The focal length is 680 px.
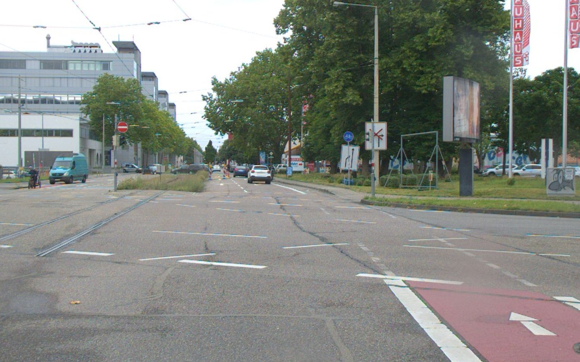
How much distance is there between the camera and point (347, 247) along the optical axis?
13.1 m

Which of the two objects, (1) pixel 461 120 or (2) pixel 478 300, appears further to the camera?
(1) pixel 461 120

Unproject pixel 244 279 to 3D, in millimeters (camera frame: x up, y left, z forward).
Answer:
(-1271, 617, 9246)

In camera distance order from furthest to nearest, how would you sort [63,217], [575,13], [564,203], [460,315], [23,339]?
1. [575,13]
2. [564,203]
3. [63,217]
4. [460,315]
5. [23,339]

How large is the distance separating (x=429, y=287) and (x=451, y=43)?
4911cm

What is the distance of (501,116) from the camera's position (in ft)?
194

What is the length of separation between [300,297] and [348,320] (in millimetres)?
1223

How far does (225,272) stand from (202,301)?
211 cm

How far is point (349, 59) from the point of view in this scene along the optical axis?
59791 mm

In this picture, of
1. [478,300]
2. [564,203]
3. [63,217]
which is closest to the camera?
[478,300]

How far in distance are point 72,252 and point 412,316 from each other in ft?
23.1

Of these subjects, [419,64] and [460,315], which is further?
[419,64]

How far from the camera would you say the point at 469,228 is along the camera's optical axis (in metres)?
17.3

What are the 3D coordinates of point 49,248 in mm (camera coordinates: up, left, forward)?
(-1214, 4519, 12728)

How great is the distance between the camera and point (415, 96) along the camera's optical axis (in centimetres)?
6054

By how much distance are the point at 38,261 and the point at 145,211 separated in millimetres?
12170

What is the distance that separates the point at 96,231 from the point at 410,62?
4396 cm

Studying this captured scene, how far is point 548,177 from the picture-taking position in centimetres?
3069

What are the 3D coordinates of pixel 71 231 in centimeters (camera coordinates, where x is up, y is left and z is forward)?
(-114, 515, 1599)

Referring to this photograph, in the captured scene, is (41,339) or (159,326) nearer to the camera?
(41,339)

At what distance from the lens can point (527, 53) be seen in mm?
40279

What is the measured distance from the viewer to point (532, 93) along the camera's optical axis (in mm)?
51955

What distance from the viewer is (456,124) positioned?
3138 centimetres
